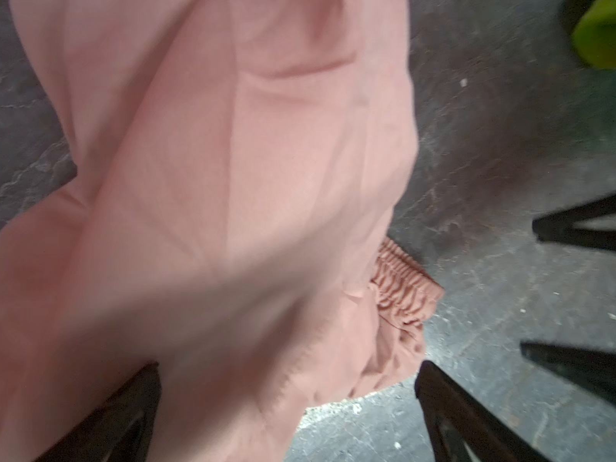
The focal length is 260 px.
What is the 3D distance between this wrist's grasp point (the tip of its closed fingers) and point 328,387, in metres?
0.098

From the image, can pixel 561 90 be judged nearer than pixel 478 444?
No

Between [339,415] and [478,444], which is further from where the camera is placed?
[339,415]

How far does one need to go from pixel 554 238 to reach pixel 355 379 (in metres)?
0.163

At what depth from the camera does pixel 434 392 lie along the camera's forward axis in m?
0.088

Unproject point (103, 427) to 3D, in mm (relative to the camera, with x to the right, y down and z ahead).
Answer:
(-53, 48, 64)

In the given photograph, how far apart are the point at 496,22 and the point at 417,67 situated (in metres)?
0.100

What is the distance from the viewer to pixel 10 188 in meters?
0.174

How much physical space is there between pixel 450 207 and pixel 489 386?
0.483ft

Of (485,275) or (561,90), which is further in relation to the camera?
(561,90)

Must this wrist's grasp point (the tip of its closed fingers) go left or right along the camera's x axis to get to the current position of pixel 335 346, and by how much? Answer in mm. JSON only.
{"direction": "right", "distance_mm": 25}

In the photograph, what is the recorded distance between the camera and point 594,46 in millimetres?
279

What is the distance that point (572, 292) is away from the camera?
0.261m

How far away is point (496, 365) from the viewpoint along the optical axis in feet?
0.786

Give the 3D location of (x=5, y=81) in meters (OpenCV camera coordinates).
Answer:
(-0.230, -0.106, 0.178)

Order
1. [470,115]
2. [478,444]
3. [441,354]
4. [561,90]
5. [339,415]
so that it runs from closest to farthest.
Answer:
[478,444], [339,415], [441,354], [470,115], [561,90]

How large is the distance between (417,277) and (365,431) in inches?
4.88

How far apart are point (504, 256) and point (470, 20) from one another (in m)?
0.214

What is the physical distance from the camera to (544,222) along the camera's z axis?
0.610 feet

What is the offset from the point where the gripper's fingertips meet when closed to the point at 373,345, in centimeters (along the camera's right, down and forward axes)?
(5.5, 2.8, 10.1)

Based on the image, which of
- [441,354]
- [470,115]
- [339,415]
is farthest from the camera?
[470,115]

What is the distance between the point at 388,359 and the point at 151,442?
6.12 inches

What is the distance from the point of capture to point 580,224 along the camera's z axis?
18.1cm

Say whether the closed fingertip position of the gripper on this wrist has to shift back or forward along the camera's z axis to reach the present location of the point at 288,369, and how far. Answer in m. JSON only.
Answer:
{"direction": "forward", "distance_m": 0.038}

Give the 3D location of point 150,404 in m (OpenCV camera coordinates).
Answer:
(-0.054, 0.055, 0.085)

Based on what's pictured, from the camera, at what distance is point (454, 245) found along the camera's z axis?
241mm

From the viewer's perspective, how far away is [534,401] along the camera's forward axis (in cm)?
24.4
